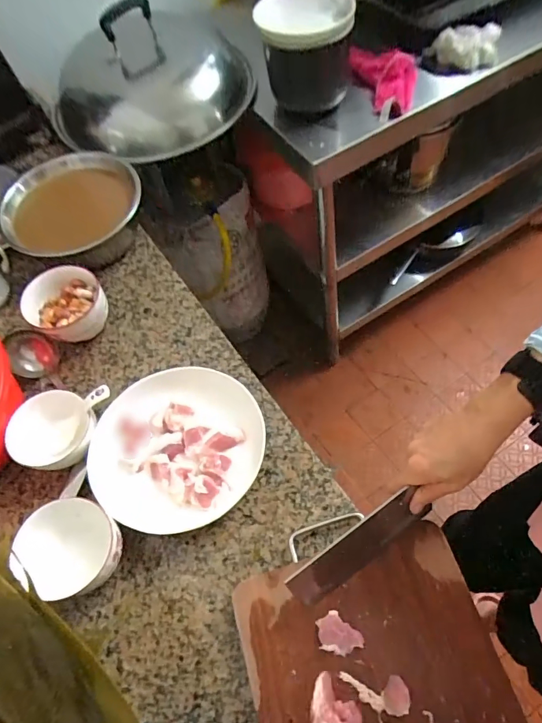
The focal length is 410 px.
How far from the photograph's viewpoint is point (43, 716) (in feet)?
0.987

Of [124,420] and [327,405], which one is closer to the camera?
[124,420]

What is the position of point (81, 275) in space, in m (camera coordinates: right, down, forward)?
(-0.280, -0.114, 0.714)

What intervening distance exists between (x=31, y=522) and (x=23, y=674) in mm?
204

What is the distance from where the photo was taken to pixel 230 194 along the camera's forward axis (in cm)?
128.8

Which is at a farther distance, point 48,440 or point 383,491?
point 383,491

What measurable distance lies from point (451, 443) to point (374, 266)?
100.0 centimetres

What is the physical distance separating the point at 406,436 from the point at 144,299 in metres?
0.939

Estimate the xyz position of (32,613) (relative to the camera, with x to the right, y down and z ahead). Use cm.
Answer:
(-20.0, 21.6, 33.5)

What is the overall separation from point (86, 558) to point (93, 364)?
1.000 ft

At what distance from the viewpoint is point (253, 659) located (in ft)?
1.261

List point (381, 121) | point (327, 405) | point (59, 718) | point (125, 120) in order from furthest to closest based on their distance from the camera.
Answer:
point (327, 405) > point (125, 120) > point (381, 121) > point (59, 718)

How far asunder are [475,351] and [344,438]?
0.699m

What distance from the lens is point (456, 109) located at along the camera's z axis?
1.018 meters

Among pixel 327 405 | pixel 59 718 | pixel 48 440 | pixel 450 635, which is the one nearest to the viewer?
pixel 59 718

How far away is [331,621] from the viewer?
384 millimetres

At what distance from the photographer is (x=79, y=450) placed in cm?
56.1

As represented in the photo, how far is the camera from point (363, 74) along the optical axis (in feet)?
3.320

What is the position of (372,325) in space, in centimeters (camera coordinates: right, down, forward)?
(37.6, -10.4, 148.0)

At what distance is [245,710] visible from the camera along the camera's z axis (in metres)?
0.379

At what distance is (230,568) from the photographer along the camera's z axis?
469mm

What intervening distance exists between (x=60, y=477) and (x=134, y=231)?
0.454 metres

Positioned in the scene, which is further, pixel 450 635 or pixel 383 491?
pixel 383 491
